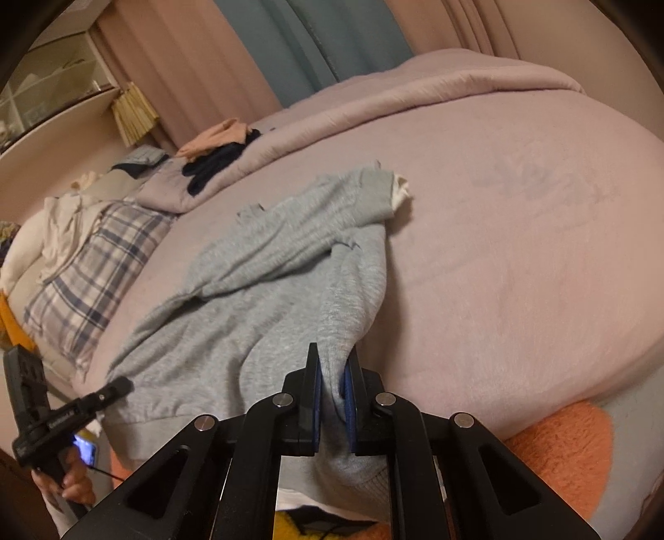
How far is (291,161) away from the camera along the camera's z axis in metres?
0.639

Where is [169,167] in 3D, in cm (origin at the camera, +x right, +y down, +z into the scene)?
(-75.6, -55.0, 93.5)

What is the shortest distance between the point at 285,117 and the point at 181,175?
0.527 meters

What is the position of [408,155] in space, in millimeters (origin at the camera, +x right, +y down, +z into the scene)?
(130, -217, 377)

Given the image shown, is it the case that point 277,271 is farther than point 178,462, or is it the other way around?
point 277,271

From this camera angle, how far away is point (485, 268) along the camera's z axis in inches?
7.22

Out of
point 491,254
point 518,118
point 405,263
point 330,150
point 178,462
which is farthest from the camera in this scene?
point 330,150

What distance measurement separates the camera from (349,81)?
975mm

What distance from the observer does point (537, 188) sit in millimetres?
204

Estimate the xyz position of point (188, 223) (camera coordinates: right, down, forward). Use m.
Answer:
(-0.491, -0.213, 0.766)

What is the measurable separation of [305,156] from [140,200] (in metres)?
0.774

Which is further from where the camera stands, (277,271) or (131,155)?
(131,155)

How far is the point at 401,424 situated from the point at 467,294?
0.144 metres

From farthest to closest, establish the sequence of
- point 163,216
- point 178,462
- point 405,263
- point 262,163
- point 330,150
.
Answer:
point 163,216 > point 262,163 > point 330,150 > point 405,263 > point 178,462

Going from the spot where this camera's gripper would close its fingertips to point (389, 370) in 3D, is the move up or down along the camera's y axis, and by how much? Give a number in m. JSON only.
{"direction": "down", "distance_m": 0.022}

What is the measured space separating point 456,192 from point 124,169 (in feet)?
5.082

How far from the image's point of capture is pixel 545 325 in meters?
0.130

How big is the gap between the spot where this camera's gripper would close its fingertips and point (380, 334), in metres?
0.071

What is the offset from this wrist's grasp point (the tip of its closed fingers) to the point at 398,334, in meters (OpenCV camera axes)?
(0.049, 0.000, 0.055)

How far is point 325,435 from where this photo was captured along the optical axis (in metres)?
0.094

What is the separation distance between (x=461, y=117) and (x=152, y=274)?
0.881 m

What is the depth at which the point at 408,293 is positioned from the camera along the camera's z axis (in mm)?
205

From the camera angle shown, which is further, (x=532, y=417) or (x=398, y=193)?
(x=398, y=193)

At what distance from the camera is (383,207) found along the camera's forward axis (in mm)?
237

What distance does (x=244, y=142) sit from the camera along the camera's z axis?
76.0 cm

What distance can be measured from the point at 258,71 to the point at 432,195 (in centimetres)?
146.1

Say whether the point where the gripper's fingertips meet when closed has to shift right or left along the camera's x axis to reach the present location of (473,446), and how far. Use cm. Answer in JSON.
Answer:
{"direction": "right", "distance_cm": 3.8}
